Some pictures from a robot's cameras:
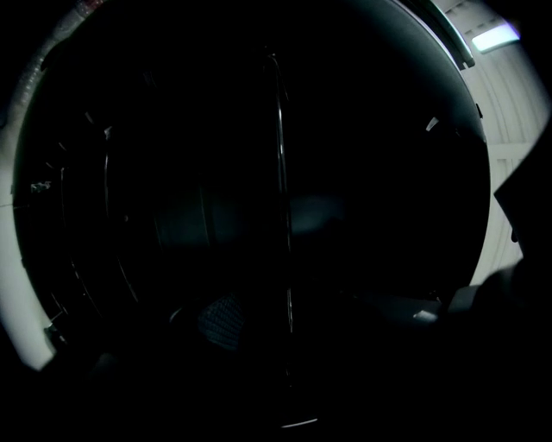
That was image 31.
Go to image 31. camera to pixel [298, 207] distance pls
about 12.8in
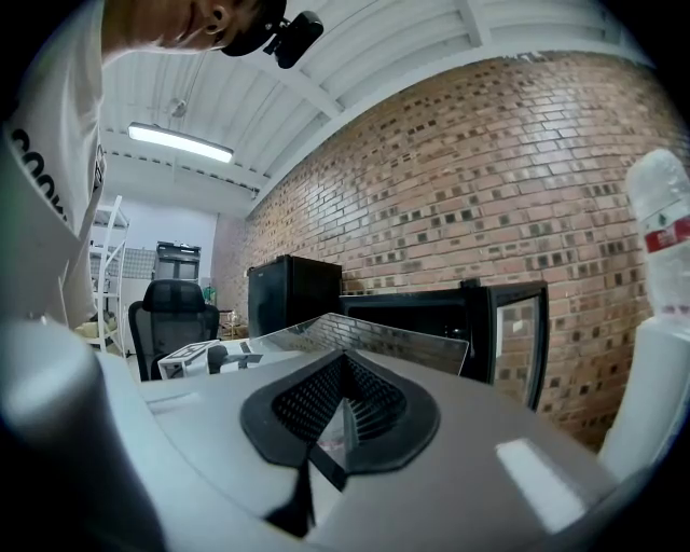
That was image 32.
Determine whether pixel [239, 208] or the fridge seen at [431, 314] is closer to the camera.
the fridge seen at [431, 314]
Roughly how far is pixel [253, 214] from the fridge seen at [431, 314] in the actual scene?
about 104.1in
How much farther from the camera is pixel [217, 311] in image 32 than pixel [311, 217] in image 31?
17.7in
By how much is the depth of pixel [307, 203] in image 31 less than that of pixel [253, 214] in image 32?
74.3in
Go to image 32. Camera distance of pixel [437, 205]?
about 25.1in
